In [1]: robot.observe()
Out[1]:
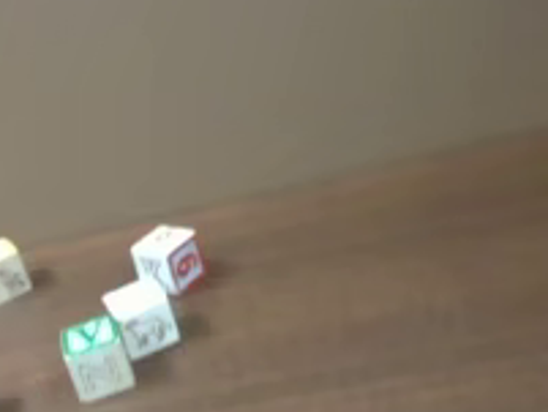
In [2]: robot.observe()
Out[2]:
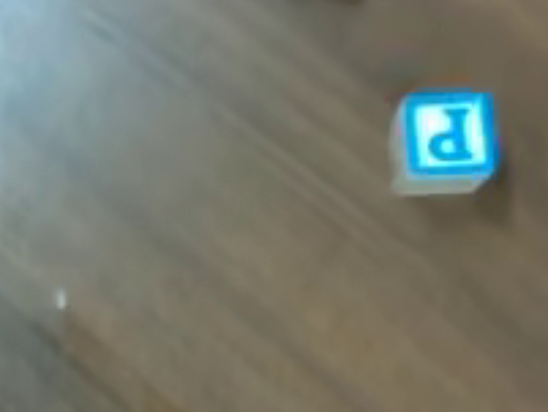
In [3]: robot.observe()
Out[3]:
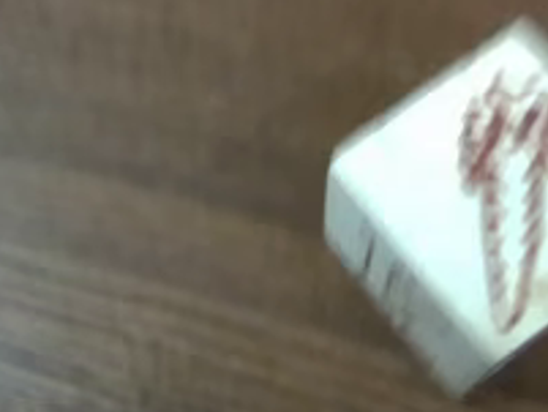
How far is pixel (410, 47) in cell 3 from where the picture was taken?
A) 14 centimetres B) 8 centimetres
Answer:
A
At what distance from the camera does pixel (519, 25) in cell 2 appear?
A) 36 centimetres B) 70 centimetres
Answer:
A
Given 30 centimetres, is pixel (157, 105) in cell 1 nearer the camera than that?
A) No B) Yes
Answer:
A
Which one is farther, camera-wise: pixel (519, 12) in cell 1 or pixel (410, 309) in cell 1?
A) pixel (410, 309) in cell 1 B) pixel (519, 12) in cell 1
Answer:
B
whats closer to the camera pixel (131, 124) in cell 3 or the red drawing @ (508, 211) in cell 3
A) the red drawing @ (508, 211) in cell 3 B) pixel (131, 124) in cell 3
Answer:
A
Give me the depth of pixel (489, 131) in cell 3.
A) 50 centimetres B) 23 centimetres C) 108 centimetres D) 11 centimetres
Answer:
D
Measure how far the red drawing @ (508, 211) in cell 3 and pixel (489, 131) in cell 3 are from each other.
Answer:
1 centimetre
